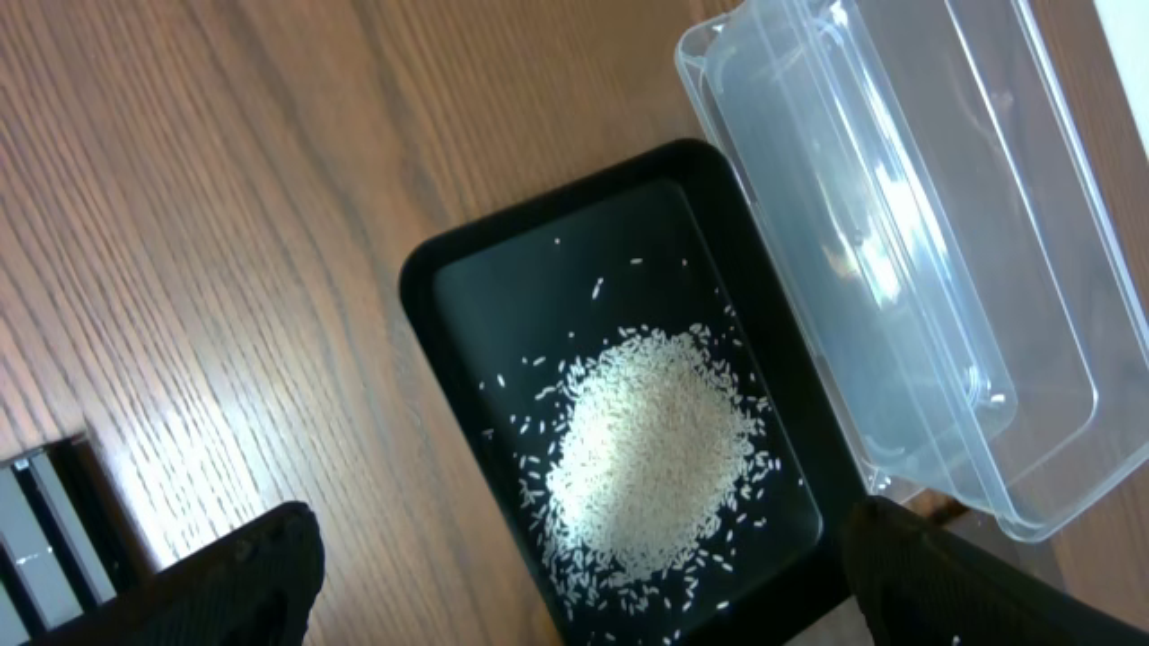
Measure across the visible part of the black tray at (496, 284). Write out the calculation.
Physical span ≈ 19.0 cm
Edges: (492, 488), (808, 356)
Span in pixels = √((808 − 492)² + (488 − 356)²) = 342 px
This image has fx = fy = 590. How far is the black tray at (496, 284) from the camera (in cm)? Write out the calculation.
Depth = focal length × physical span / span in pixels = 590 × 19.0 / 342 = 32.8 cm
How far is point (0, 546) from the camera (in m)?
0.238
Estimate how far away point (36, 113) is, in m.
0.259
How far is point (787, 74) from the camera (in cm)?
28.8
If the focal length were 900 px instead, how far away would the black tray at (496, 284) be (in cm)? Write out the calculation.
Depth = focal length × physical span / span in pixels = 900 × 19.0 / 342 = 50.0 cm
